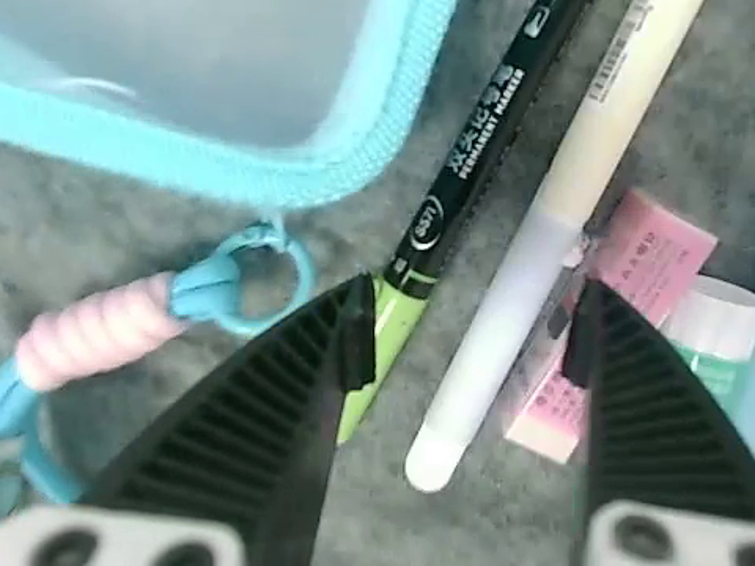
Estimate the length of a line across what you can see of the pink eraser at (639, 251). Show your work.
Actual size ≈ 1.9 cm
Endpoints: (607, 231), (690, 283)
Size in pixels = sqrt((690 - 607)^2 + (283 - 231)^2) = 98 px
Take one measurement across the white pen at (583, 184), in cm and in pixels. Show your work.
Actual size ≈ 1.2 cm
Endpoints: (551, 168), (601, 194)
Size in pixels = sqrt((601 - 551)^2 + (194 - 168)^2) = 56 px
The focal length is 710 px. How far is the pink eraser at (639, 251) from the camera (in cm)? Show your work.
Depth = focal length * actual size / size in pixels = 710 * 1.9 / 98 = 13.8 cm
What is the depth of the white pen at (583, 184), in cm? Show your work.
Depth = focal length * actual size / size in pixels = 710 * 1.2 / 56 = 15.2 cm
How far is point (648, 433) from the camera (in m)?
0.092
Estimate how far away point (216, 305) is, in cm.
14.5
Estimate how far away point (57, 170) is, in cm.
15.1
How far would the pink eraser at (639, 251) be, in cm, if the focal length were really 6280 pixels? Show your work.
Depth = focal length * actual size / size in pixels = 6280 * 1.9 / 98 = 121.8 cm
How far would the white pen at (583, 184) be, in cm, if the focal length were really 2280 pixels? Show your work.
Depth = focal length * actual size / size in pixels = 2280 * 1.2 / 56 = 48.9 cm
